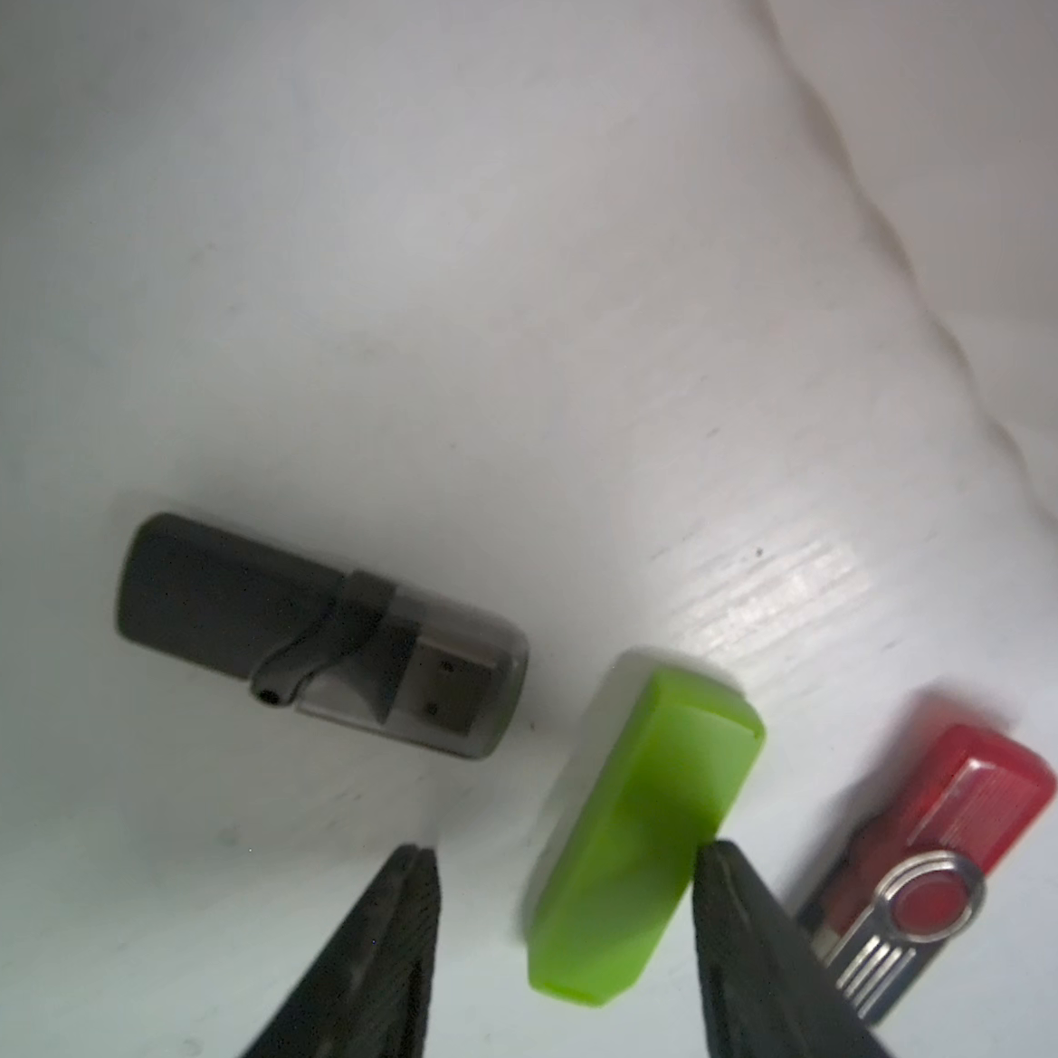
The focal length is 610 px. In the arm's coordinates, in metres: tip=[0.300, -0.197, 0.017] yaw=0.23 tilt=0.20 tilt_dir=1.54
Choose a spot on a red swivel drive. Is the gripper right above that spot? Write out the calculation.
Red swivel drive: pixel (954, 816)
Where the gripper would land: (575, 865)
Gap right in the picture ≈ 0.059 m
Gap up in the picture ≈ 0.008 m
Picture right, in the arm's axes = (cos(yaw), sin(yaw)) = (cos(0.23), sin(0.23)) = (0.974, 0.228)
Picture up, in the arm's axes = (-sin(yaw), cos(yaw)) = (-0.228, 0.974)
Move = gap right × picture right + gap up × picture up = 0.059 × (0.974, 0.228) + 0.008 × (-0.228, 0.974) = (0.056, 0.021) m
Goal = tip + move = (0.300, -0.197) + (0.056, 0.021) = (0.356, -0.176) m
Length of the move = √(0.056² + 0.021²) = 0.060 m
Lined up (within 0.02 m)? 0.060 ≥ 0.02, so no
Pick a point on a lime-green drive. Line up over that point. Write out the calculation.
Lime-green drive: pixel (642, 839)
Where the gripper would land: (575, 865)
Gap right in the picture ≈ 0.010 m
Gap up in the picture ≈ 0.005 m
Picture right, in the arm's axes = (cos(yaw), sin(yaw)) = (cos(0.23), sin(0.23)) = (0.974, 0.228)
Picture up, in the arm's axes = (-sin(yaw), cos(yaw)) = (-0.228, 0.974)
Move = gap right × picture right + gap up × picture up = 0.010 × (0.974, 0.228) + 0.005 × (-0.228, 0.974) = (0.009, 0.007) m
Goal = tip + move = (0.300, -0.197) + (0.009, 0.007) = (0.309, -0.190) m
Length of the move = √(0.009² + 0.007²) = 0.011 m
Lined up before the move (within 0.02 m)? 0.011 < 0.02, so yes
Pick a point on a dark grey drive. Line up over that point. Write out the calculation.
Dark grey drive: pixel (316, 635)
Where the gripper would land: (575, 865)
Gap right in the picture ≈ -0.035 m
Gap up in the picture ≈ 0.039 m
Picture right, in the arm's axes = (cos(yaw), sin(yaw)) = (cos(0.23), sin(0.23)) = (0.974, 0.228)
Picture up, in the arm's axes = (-sin(yaw), cos(yaw)) = (-0.228, 0.974)
Move = gap right × picture right + gap up × picture up = -0.035 × (0.974, 0.228) + 0.039 × (-0.228, 0.974) = (-0.043, 0.030) m
Goal = tip + move = (0.300, -0.197) + (-0.043, 0.030) = (0.257, -0.167) m
Length of the move = √((-0.043)² + 0.030²) = 0.052 m
Lined up before the move (within 0.02 m)? 0.052 ≥ 0.02, so no
